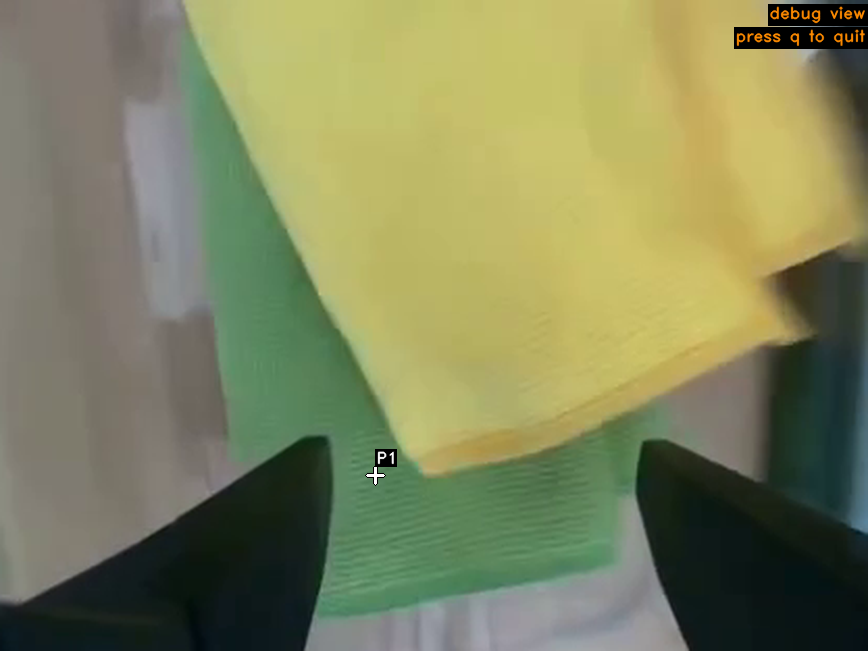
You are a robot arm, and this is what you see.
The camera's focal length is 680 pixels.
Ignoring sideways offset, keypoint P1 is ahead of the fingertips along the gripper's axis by 2.1 inches.
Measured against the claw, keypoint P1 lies left.
